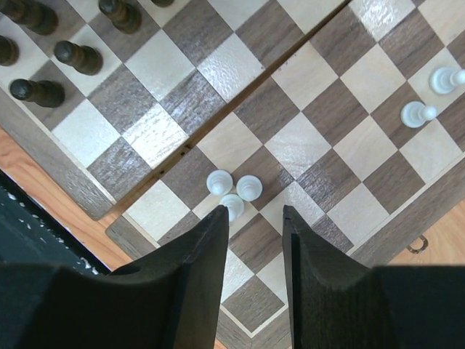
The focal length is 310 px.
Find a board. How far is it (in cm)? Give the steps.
Pixel: (371, 176)
Endpoints: (277, 70), (416, 236)
Span in the image = sqrt((416 - 277)^2 + (236 - 70)^2) = 217 px
Physical span ≈ 14.0 cm
Depth = focal length * physical span / span in the image = 310 * 14.0 / 217 = 20.0 cm
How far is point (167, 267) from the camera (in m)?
0.076
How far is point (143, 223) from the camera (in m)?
0.196
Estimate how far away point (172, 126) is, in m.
0.189
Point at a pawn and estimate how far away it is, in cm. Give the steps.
Pixel: (76, 56)
Endpoints: (56, 45), (101, 68)
Span in the image = sqrt((101 - 56)^2 + (68 - 45)^2) = 51 px
Physical span ≈ 2.7 cm
Depth = focal length * physical span / span in the image = 310 * 2.7 / 51 = 16.4 cm
